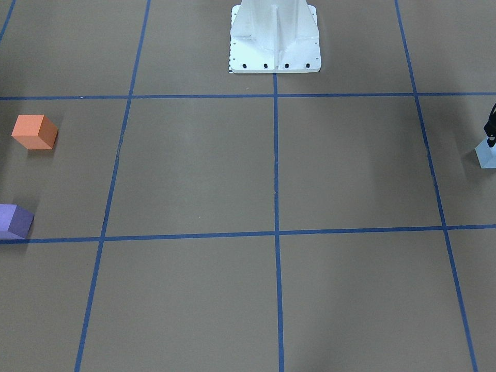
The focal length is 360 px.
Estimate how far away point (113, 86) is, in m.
0.982
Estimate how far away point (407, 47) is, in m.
1.096
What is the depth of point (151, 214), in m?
0.841
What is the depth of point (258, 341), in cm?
73.6
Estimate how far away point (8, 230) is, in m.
0.757
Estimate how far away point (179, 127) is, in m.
0.934
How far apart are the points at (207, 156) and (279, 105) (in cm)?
24.5
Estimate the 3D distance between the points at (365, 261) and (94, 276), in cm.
59.9
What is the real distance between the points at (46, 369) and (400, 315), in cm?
72.3
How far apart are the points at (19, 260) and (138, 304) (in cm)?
28.8
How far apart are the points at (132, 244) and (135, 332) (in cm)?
19.0
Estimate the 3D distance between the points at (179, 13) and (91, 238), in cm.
73.2
